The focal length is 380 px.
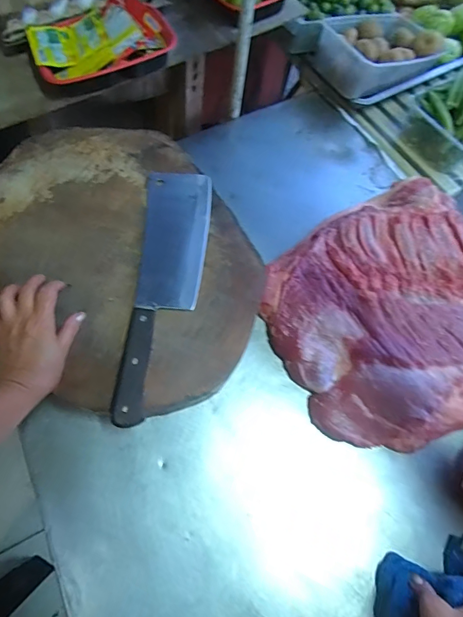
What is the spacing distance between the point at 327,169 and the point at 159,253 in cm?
40.2

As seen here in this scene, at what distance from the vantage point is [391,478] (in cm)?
56.0

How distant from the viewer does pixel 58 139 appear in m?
0.563

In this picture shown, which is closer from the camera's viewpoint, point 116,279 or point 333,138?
point 116,279

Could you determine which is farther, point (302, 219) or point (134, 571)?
point (302, 219)

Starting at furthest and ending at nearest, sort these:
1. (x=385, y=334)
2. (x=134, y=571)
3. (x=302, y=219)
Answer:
(x=302, y=219) > (x=385, y=334) > (x=134, y=571)

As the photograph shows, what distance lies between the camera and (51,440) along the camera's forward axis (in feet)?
1.681

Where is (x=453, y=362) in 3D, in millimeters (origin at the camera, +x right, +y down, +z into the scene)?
(294, 67, 567)

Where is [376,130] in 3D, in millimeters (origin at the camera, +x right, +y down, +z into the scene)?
(288, -364, 772)

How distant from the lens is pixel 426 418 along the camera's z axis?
0.538m

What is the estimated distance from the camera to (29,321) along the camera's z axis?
43.2 cm

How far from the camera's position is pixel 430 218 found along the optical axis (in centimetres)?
62.3

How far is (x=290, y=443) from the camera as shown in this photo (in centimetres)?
56.4

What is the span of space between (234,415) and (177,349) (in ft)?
0.468

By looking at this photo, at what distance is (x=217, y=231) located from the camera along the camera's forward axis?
54.4 cm

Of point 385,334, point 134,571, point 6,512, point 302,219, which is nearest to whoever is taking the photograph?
point 134,571

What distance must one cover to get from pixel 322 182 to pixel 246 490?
1.736 ft

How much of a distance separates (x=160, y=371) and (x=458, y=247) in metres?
0.477

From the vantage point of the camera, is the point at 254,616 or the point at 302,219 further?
the point at 302,219

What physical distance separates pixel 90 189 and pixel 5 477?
941 millimetres

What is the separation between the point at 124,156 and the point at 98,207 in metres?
0.100

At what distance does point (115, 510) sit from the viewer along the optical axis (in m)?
0.508

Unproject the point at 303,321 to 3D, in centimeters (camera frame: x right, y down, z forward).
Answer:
(10.0, 1.4, 57.5)
